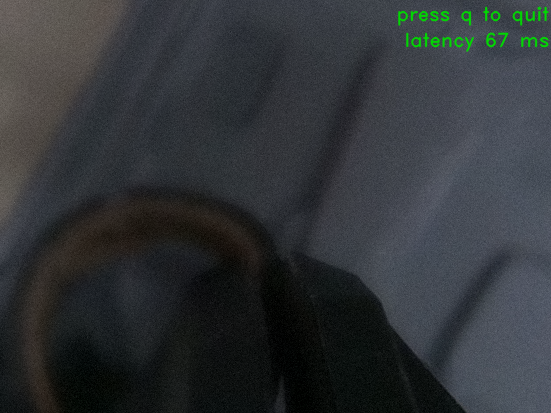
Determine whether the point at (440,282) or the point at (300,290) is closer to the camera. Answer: The point at (300,290)
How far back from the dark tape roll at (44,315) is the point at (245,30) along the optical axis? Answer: 0.042 metres
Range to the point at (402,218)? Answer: 0.127 metres
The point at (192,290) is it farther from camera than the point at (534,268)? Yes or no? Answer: No
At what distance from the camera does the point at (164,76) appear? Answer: 0.128 metres
